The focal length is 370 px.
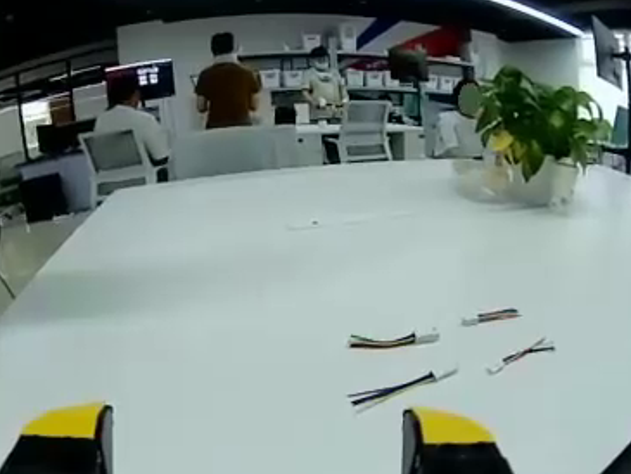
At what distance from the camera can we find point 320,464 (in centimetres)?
21.2

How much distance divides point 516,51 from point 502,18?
2.190 feet

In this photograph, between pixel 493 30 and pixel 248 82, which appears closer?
pixel 248 82

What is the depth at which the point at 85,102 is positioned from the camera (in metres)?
4.386

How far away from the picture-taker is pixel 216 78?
90.73 inches

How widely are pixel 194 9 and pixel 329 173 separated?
4.984 meters

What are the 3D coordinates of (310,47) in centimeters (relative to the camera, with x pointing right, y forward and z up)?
(0.2, 500.1, 285.7)

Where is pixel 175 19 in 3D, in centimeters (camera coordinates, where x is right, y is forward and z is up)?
(-196.7, 445.5, 327.9)

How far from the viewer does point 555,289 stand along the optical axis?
413 millimetres

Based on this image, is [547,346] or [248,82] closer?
[547,346]

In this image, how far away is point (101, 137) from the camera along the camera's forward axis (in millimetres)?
1974

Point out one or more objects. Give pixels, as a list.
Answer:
- cables (414, 339)

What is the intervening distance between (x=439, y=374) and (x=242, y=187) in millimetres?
809

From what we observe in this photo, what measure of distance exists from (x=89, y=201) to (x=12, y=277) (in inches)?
68.29

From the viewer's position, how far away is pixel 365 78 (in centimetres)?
517.0

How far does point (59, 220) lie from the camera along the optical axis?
345.3 centimetres

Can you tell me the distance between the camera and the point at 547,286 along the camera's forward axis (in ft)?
1.390

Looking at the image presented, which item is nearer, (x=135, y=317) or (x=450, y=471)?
(x=450, y=471)
